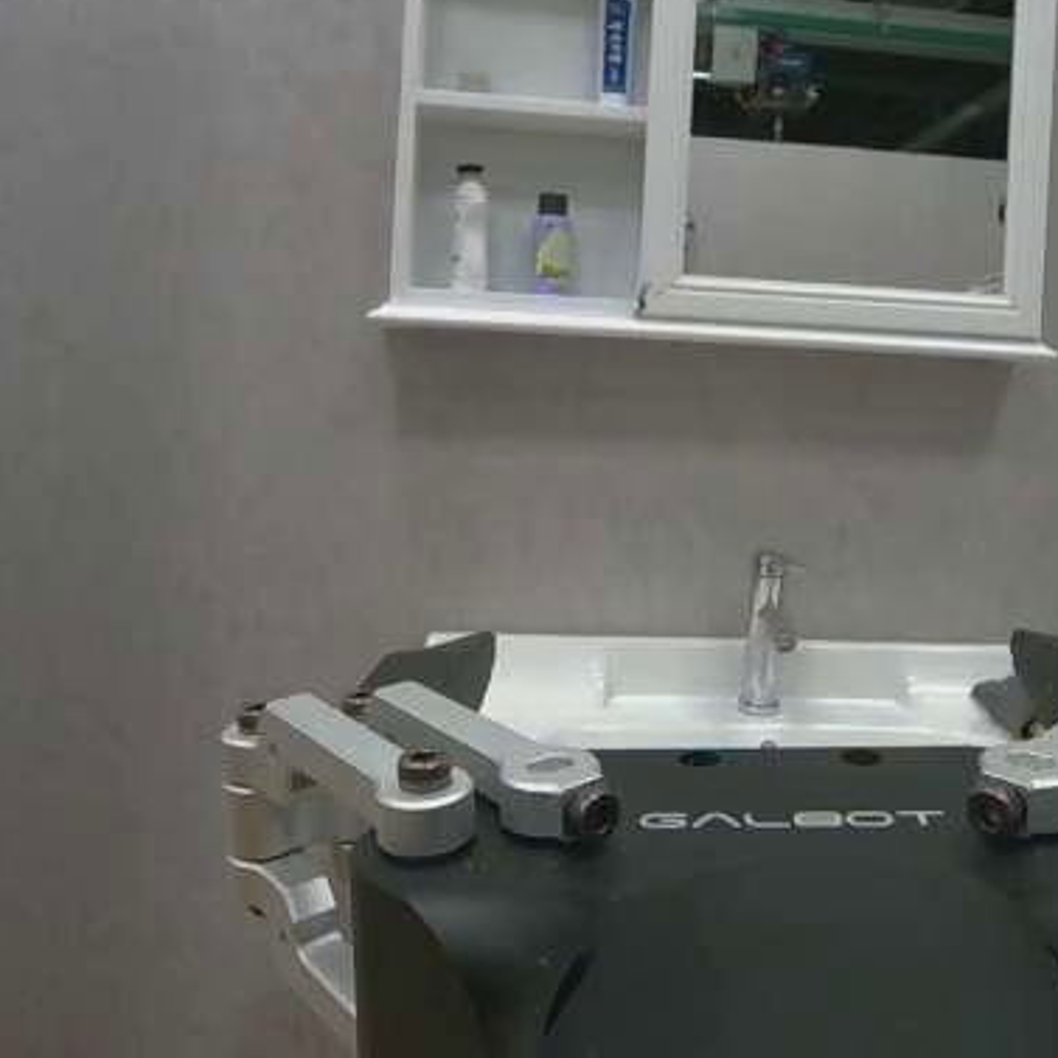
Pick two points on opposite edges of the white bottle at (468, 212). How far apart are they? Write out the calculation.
Real span ≈ 14.4 cm
Edge pixels: (468, 164), (468, 290)
Span in pixels = 290 - 164 = 126 px
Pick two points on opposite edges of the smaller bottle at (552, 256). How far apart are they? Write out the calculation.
Real span ≈ 11.6 cm
Edge pixels: (552, 192), (552, 293)
Span in pixels = 293 - 192 = 101 px
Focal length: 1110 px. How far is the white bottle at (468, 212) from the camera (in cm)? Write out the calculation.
Depth = focal length × real span / span in pixels = 1110 × 14.4 / 126 = 126.9 cm
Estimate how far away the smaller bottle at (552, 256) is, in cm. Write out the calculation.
Depth = focal length × real span / span in pixels = 1110 × 11.6 / 101 = 127.5 cm
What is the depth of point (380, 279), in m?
1.307
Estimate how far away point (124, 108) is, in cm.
126.6
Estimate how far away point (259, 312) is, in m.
1.291
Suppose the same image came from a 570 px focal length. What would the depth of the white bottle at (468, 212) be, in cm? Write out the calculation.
Depth = focal length × real span / span in pixels = 570 × 14.4 / 126 = 65.1 cm
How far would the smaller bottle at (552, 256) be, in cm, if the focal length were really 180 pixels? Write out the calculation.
Depth = focal length × real span / span in pixels = 180 × 11.6 / 101 = 20.7 cm
